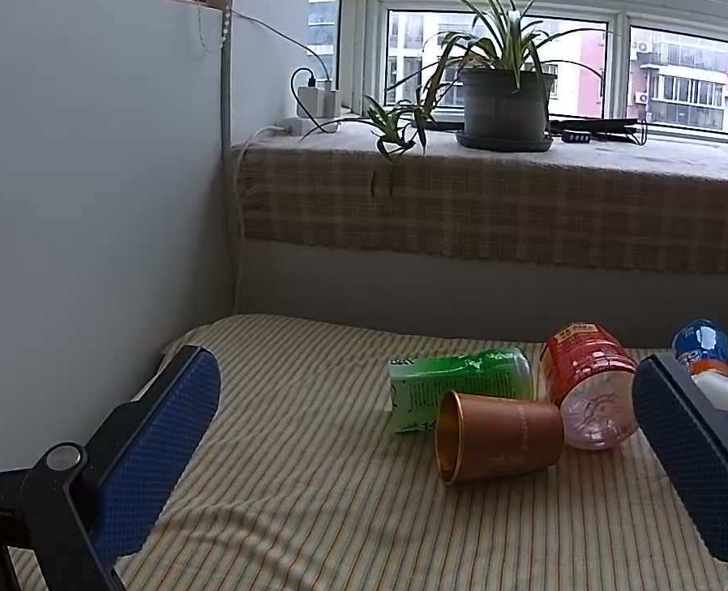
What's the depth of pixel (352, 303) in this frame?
~69.3 centimetres.

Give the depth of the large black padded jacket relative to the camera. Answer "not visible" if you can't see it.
not visible

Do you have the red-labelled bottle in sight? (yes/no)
Yes.

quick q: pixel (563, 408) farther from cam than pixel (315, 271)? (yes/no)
No.

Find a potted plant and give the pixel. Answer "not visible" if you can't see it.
(500, 97)

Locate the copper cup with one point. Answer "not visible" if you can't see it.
(495, 435)

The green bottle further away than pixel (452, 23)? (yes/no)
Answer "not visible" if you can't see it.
No.

